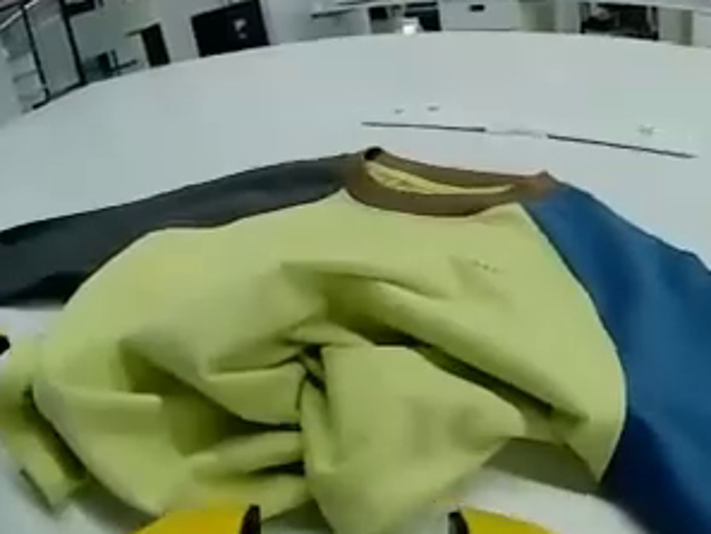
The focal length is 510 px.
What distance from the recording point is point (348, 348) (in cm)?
15.8

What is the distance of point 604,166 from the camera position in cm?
31.7

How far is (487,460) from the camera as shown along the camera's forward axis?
0.146m

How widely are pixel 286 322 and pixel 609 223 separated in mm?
182

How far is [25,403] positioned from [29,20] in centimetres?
678.3

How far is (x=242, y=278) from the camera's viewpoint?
0.155 metres

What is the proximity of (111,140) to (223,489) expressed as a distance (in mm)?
640

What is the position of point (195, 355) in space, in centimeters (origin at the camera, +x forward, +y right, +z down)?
(13.9, -4.6, 2.5)

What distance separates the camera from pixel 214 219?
324 mm

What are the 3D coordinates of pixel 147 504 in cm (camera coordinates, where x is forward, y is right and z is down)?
(13.2, -6.3, 7.2)

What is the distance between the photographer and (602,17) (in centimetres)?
384.9

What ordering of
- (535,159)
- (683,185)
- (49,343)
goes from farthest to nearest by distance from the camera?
(535,159) > (683,185) > (49,343)

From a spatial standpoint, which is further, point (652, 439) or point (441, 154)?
point (441, 154)

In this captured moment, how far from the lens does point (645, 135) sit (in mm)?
354

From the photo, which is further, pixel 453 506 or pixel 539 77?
pixel 539 77

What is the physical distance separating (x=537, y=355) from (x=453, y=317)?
29mm

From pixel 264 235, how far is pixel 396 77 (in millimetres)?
406

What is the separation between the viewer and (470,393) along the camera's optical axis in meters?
0.140

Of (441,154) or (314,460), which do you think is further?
(441,154)

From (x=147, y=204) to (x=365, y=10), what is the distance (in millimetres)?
2781

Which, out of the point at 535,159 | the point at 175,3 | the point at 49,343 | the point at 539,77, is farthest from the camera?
the point at 175,3

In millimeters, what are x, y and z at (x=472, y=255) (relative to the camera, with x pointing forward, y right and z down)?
(238, 56, -6)

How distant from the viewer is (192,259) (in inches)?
10.31
